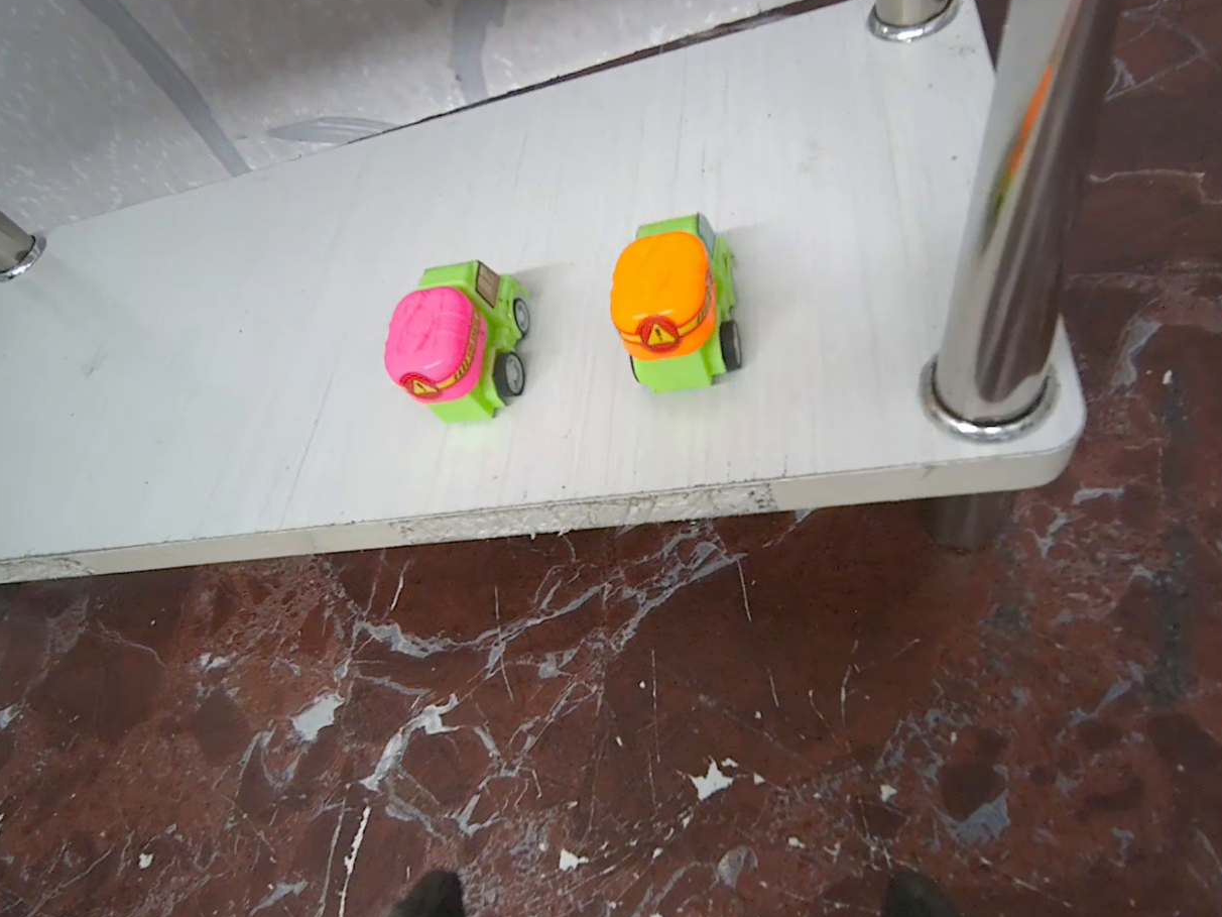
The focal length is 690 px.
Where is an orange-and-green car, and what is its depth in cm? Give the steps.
Location: (671, 301)
Opposite edges: (668, 220), (680, 389)
Span in the image = sqrt((680 - 668)**2 + (389 - 220)**2) = 169 px
Real span ~ 4.4 cm
Depth = focal length * real span / span in the image = 690 * 4.4 / 169 = 18.0 cm
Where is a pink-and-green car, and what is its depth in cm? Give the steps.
Location: (457, 330)
Opposite edges: (388, 336), (517, 345)
Span in the image = sqrt((517 - 388)**2 + (345 - 336)**2) = 129 px
Real span ~ 3.7 cm
Depth = focal length * real span / span in the image = 690 * 3.7 / 129 = 19.8 cm
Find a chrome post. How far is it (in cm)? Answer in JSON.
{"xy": [913, 7], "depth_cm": 23.9}
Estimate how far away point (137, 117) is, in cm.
49.7
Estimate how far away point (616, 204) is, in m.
0.245
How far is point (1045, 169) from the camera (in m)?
0.121
